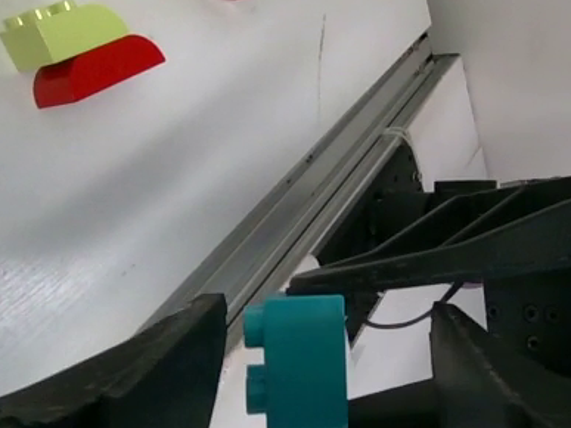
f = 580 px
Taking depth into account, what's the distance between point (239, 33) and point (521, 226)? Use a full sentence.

distance from point (239, 33) to point (521, 226) is roughly 0.327 meters

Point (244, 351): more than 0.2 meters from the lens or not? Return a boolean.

true

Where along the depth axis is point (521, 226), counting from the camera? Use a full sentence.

Point (521, 226) appears at a camera distance of 0.135 meters.

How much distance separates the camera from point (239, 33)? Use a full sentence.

Point (239, 33) has a depth from the camera of 0.422 meters.

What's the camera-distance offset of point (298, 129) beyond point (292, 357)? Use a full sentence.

The additional distance from the camera to point (298, 129), beyond point (292, 357), is 0.344 meters.

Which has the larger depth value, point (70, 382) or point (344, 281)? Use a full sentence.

From the camera's viewpoint, the farther of point (70, 382) and point (344, 281) is point (344, 281).

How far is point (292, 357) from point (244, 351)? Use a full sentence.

The distance of point (292, 357) from point (244, 351) is about 0.293 meters.

